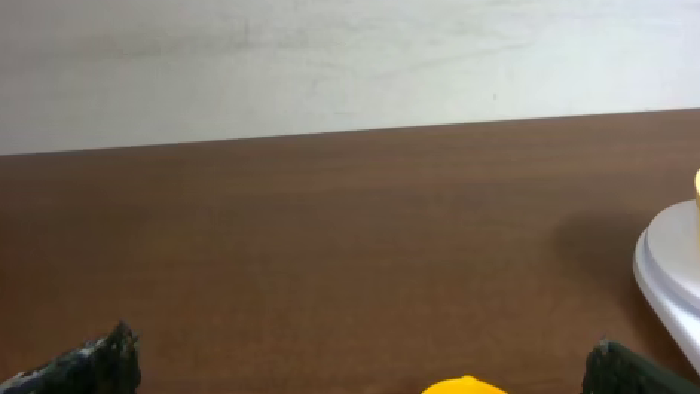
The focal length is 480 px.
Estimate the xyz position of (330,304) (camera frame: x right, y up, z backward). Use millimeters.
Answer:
(-14, -78, -354)

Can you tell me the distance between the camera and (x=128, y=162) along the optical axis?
0.606 meters

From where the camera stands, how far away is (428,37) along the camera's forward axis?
56.1 cm

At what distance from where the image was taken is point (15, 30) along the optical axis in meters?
0.579

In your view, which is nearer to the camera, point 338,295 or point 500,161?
point 338,295

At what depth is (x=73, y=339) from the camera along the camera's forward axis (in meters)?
0.349

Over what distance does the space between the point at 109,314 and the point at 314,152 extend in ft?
0.949

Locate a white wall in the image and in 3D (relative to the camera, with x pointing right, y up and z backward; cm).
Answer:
(341, 14), at (-1.0, 21.0, -55.2)

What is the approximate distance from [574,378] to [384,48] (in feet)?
1.367

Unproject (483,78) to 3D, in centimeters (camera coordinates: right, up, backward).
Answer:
(16.3, 14.5, -58.1)

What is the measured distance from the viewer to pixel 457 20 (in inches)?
21.57

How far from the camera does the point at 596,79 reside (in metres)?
0.573

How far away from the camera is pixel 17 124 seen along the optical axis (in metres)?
0.642

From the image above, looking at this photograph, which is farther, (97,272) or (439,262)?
(97,272)

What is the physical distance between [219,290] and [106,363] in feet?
0.997

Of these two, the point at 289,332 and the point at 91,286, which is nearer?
the point at 289,332

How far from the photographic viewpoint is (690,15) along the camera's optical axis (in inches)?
20.83

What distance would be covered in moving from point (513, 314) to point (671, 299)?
0.096 metres
